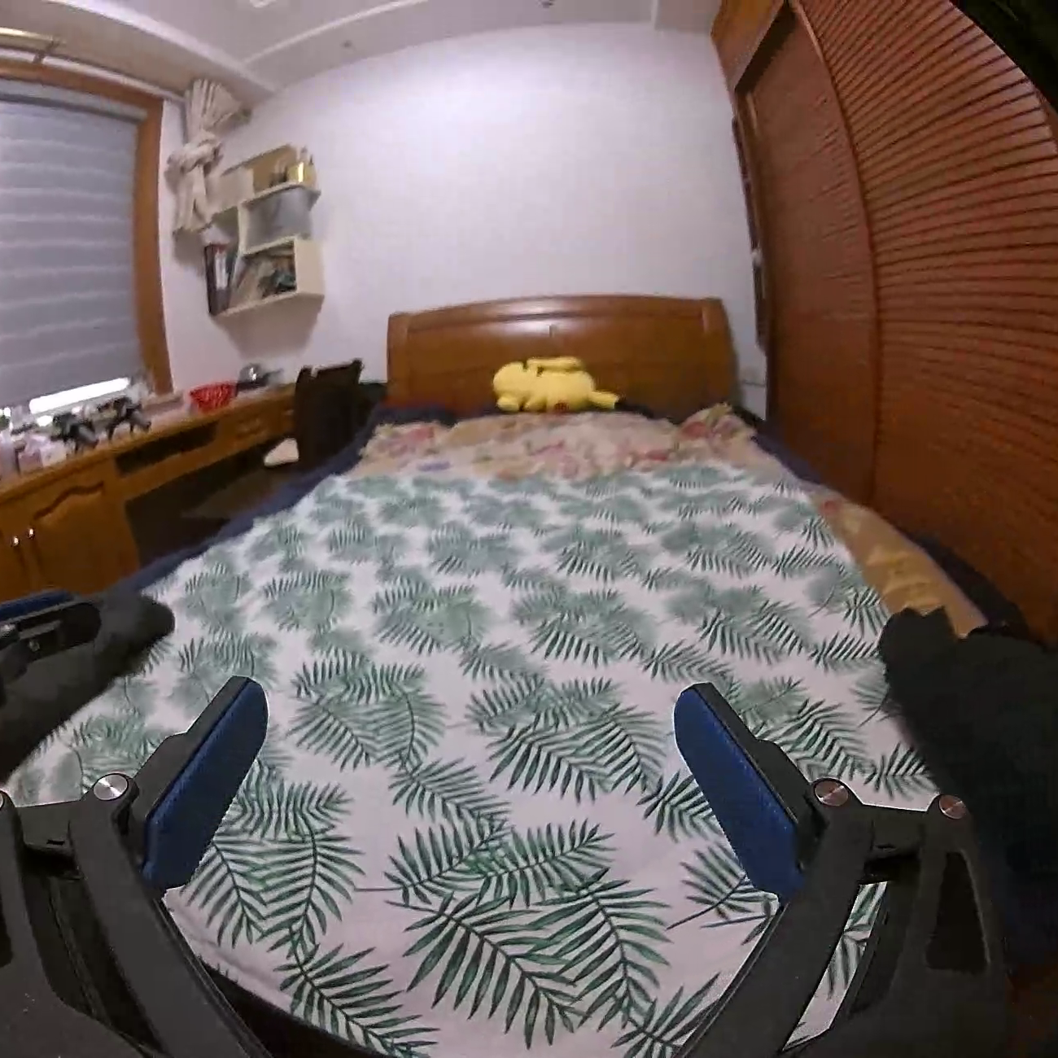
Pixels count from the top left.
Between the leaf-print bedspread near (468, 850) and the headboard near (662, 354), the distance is 1.97 metres.
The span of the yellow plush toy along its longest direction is 0.38 metres.
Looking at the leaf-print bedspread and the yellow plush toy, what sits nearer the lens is the leaf-print bedspread.
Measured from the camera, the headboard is 1.83 metres away.
